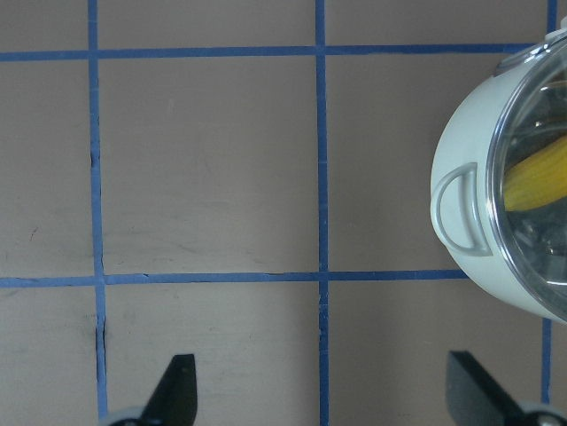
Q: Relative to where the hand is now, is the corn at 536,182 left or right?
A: Right.
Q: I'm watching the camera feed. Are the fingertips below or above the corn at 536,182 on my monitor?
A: Below.
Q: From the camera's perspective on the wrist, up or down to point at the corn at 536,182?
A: Up.
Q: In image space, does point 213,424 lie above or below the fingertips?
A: Below.
